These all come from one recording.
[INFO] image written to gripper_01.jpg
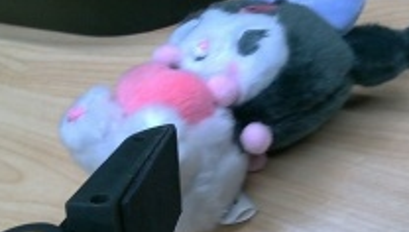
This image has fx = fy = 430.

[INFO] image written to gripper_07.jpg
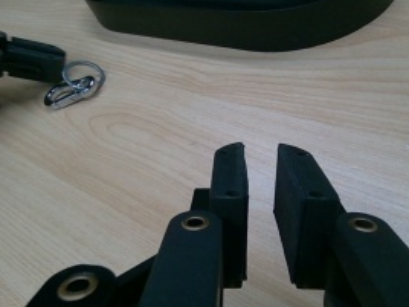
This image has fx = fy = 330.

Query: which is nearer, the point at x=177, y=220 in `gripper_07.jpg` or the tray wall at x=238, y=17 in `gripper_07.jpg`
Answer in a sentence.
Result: Looking at the point at x=177, y=220 in `gripper_07.jpg` and the tray wall at x=238, y=17 in `gripper_07.jpg`, the camera sits closer to the point at x=177, y=220 in `gripper_07.jpg`.
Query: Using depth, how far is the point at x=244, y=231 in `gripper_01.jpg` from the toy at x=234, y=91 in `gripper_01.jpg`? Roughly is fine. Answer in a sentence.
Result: The direct distance between the point at x=244, y=231 in `gripper_01.jpg` and the toy at x=234, y=91 in `gripper_01.jpg` works out to 49 millimeters.
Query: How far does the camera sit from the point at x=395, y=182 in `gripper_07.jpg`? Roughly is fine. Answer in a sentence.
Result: Judging by eye, the point at x=395, y=182 in `gripper_07.jpg` is 139 millimeters from the camera.
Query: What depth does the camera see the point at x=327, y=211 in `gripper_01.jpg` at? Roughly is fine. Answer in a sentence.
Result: Measured from the camera, the point at x=327, y=211 in `gripper_01.jpg` is 143 millimeters away.
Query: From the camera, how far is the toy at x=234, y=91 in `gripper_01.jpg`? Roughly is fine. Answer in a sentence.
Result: The scene depth at the toy at x=234, y=91 in `gripper_01.jpg` is 134 millimeters.
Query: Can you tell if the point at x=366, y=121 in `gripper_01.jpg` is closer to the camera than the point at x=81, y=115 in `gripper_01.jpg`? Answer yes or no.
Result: No.
